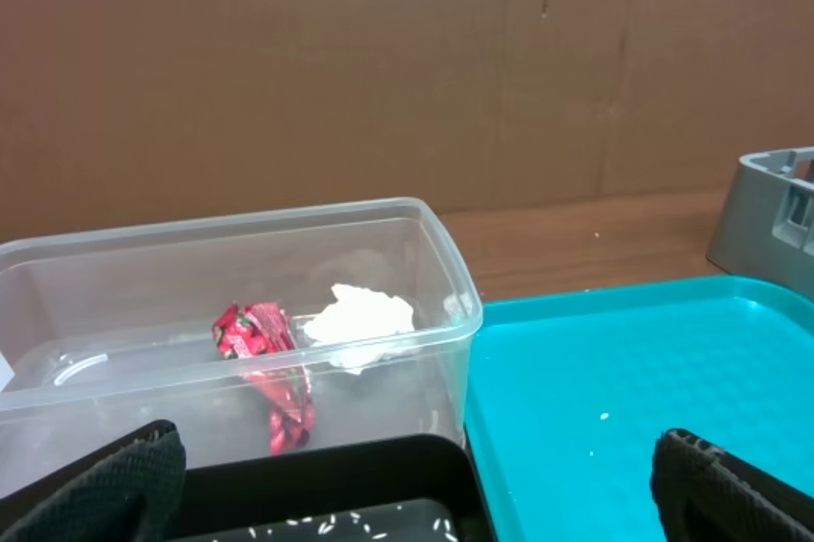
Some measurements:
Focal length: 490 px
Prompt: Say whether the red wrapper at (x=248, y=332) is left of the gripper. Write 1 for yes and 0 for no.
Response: 1

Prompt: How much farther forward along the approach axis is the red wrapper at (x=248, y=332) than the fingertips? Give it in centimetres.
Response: around 24.0 centimetres

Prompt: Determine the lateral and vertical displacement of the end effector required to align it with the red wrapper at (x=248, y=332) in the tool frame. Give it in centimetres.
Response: 12.8 centimetres to the left, 12.9 centimetres down

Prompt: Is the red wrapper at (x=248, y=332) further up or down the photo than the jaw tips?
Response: up

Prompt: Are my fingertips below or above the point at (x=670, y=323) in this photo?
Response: below

